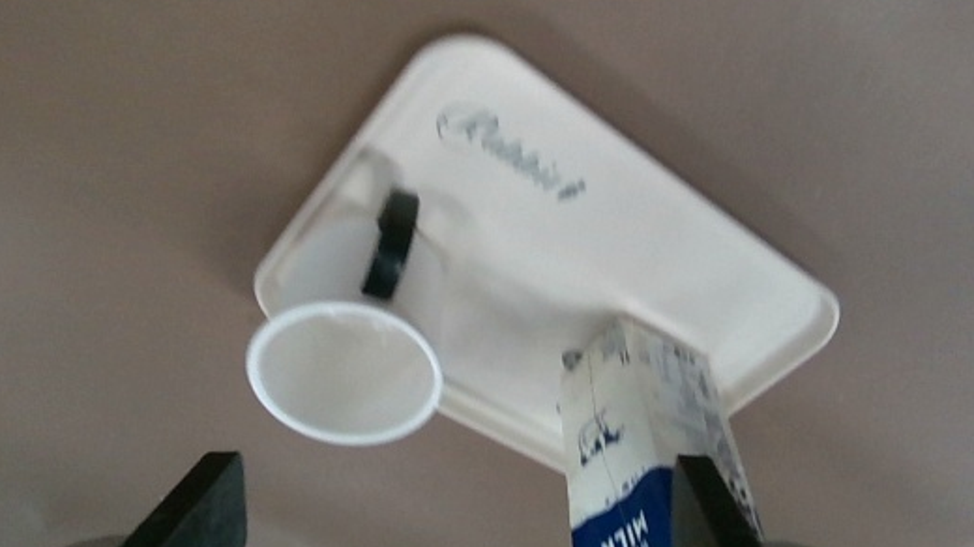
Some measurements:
Lining my fingers up with the cup takes a sideways move of 44 millimetres to the left.
The along-axis distance from the fingertips to the cup works out to 179 millimetres.
